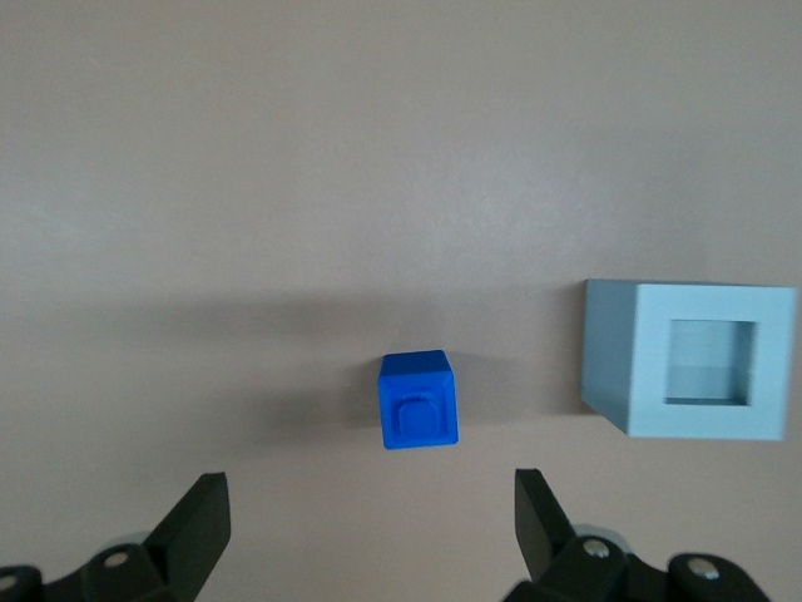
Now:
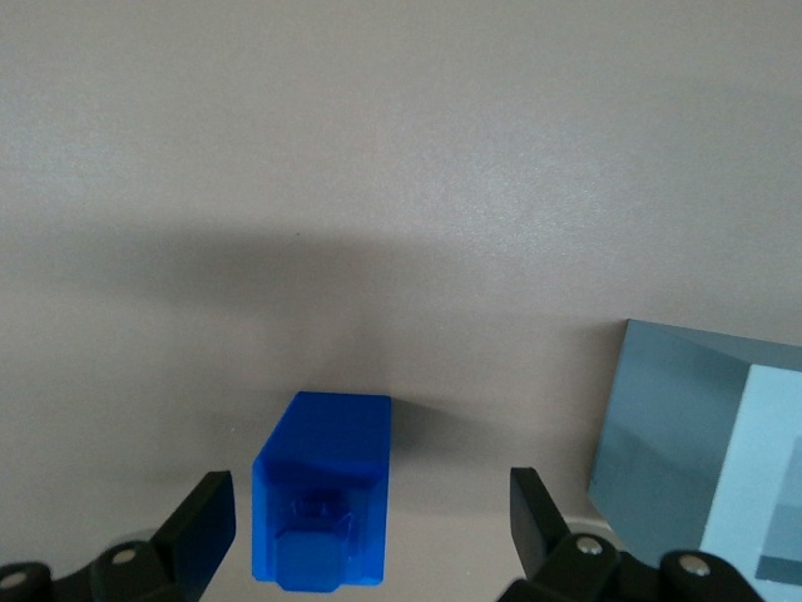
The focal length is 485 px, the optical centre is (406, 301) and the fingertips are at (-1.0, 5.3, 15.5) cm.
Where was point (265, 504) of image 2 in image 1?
[388, 399]
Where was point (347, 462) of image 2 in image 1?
[430, 372]
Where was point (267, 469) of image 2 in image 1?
[386, 380]
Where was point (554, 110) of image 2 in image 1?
[518, 157]
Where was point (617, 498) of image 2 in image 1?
[595, 390]
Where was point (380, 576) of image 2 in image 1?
[456, 439]
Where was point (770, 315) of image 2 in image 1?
[677, 263]
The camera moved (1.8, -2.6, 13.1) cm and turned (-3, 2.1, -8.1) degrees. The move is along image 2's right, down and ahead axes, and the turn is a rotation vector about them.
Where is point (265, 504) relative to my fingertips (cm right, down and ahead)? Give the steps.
Same point in image 1: (388, 399)
Lens distortion: small
Corrected for the turn = (388, 399) rotated by (3, -2.1, 8.1) degrees = (359, 368)
Disparity in y = 368 - 504 = -136 px
Pixels from centre = 368 - 301 = 67 px
Depth = (focal length * move down - pixels from centre * move ahead) / disparity = (485 * (-2.6) - 67 * 13.1) / (-136) = (-1261 - 877.7) / (-136) = -2138.7 / (-136) = 15.7 cm
Right of the camera = (x - centre x) * depth / focal length = (265 - 406) * 15.7 / 485 = -4.6 cm
Down from the camera = (y - centre y) * depth / focal length = (504 - 301) * 15.7 / 485 = 6.6 cm
From the fingertips = (right, down, depth) - fingertips = (-4.6, 6.6, 15.7) - (-1.0, 5.3, 15.5) = (-3.6, 1.3, 0.2) cm
Between the fingers? maybe
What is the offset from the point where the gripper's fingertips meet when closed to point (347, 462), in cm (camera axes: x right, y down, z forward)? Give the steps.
Same point in image 1: (430, 372)
Lens distortion: small
Corrected for the turn = (430, 372) rotated by (3, -2.1, 8.1) degrees = (404, 348)
Disparity in y = 348 - 462 = -114 px
Pixels from centre = 348 - 301 = 47 px
Depth = (focal length * move down - pixels from centre * move ahead) / disparity = (485 * (-2.6) - 47 * 13.1) / (-114) = (-1261 - 615.7) / (-114) = -1876.7 / (-114) = 16.5 cm
Right of the camera = (x - centre x) * depth / focal length = (347 - 406) * 16.5 / 485 = -2.0 cm
Down from the camera = (y - centre y) * depth / focal length = (462 - 301) * 16.5 / 485 = 5.5 cm
From the fingertips = (right, down, depth) - fingertips = (-2.0, 5.5, 16.5) - (-1.0, 5.3, 15.5) = (-1.0, 0.2, 1.0) cm
Between the fingers? maybe
